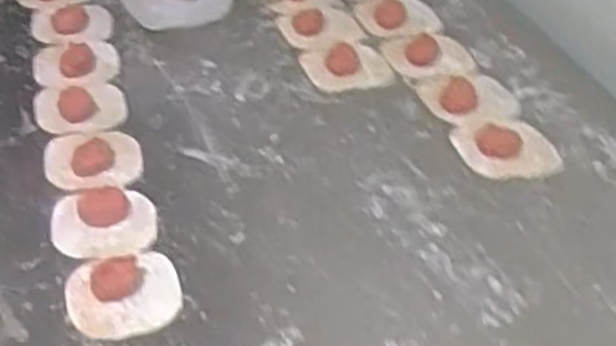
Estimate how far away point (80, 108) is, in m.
0.816
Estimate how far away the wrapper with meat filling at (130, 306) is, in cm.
63.8
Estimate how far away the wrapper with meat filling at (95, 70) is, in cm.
87.7
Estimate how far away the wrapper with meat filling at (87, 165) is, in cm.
76.5
